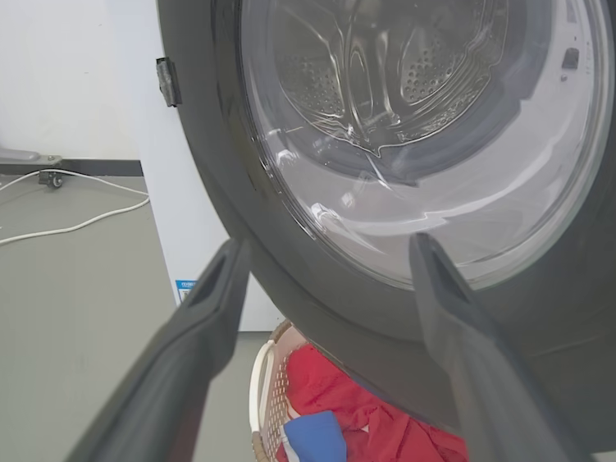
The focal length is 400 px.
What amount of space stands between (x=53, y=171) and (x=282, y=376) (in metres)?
0.944

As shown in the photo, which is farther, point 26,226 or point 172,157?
point 26,226

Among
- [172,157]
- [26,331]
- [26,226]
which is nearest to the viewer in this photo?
[172,157]

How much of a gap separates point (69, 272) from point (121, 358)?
0.282 meters

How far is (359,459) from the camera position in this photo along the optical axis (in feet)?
1.497

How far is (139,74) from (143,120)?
52 millimetres

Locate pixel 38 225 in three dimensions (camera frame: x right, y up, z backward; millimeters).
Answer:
(-631, 14, -999)

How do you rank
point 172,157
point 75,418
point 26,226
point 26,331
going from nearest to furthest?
point 172,157, point 75,418, point 26,331, point 26,226

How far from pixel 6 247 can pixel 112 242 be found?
22.6 cm

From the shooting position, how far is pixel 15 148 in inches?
44.80

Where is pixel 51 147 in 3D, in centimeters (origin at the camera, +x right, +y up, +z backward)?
(-69.0, 22.7, -113.5)

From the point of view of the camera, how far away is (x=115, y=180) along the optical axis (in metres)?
1.161

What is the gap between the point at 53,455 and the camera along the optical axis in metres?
0.563

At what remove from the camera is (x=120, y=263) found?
883 millimetres

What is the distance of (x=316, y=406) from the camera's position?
50.7 centimetres

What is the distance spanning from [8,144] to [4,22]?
1.062ft

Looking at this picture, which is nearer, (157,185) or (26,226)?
(157,185)

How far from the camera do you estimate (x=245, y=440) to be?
0.563 meters

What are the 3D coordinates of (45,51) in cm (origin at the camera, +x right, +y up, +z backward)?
(-62.0, 42.6, -98.3)

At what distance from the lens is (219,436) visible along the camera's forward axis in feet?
1.873

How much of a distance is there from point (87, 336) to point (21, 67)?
71.4 cm

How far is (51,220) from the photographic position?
1.015m

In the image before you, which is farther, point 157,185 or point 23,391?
point 23,391
